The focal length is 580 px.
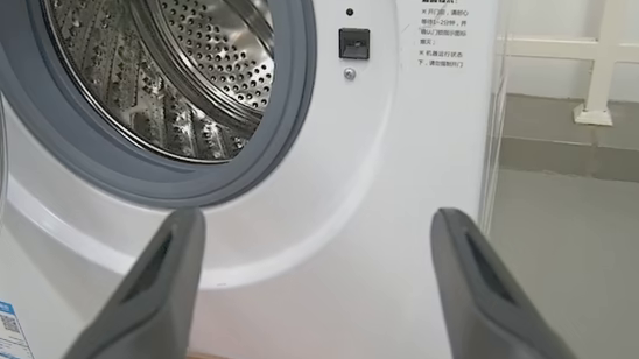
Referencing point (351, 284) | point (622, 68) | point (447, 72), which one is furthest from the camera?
point (622, 68)

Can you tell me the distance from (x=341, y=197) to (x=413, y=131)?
93mm

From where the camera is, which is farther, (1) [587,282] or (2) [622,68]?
(2) [622,68]

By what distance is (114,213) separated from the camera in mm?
571

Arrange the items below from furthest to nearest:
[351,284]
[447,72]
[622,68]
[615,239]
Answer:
[622,68] → [615,239] → [351,284] → [447,72]

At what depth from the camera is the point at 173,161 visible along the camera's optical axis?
1.991 ft

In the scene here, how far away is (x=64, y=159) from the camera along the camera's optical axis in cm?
55.7

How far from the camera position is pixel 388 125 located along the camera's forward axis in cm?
41.5

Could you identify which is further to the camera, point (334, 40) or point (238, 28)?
point (238, 28)

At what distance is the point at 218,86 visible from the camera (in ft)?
2.844

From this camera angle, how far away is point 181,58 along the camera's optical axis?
0.867 meters

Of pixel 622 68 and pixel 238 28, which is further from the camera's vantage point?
pixel 622 68

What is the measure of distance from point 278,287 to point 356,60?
0.716 feet

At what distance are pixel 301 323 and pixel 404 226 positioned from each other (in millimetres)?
152

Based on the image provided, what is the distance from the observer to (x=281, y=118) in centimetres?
45.3

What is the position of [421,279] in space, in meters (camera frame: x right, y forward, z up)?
(0.081, 0.459, -0.080)

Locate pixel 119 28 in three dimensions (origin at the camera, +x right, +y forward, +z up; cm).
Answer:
(-28.8, 81.2, 21.7)

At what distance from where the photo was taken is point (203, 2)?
818 mm

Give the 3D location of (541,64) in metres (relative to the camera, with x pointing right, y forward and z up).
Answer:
(0.513, 1.340, 0.266)

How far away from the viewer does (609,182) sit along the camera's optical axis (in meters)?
1.196

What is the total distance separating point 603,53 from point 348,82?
979 millimetres

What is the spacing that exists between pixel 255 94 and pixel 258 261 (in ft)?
1.257
